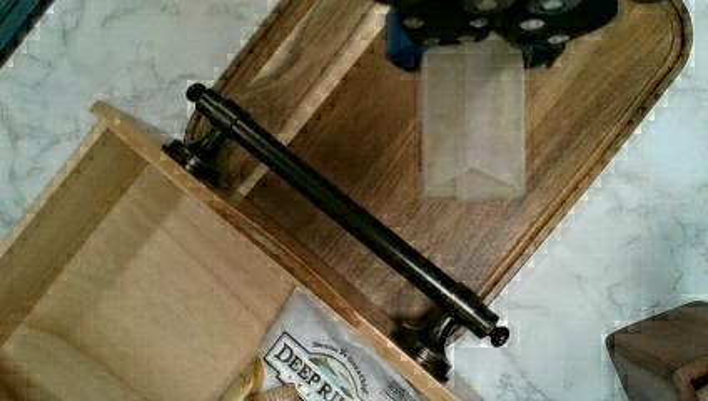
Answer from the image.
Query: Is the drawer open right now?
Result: Yes, it's open and you can see inside it.
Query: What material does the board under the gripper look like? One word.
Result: Wood
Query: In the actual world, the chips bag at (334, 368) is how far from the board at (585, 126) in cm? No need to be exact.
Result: 29 cm
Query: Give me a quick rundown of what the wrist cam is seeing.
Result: An open light-wood drawer with a dark bar handle sits at the lower left, with a printed bag partly visible inside. Behind the handle is a brown wooden board on a white marbled surface. The gripper comes in from the top with a pale translucent rectangular piece below it, and a dark brown object sits at the lower right edge.
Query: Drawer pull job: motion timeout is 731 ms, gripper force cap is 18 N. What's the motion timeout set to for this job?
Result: The motion timeout is 731 ms.
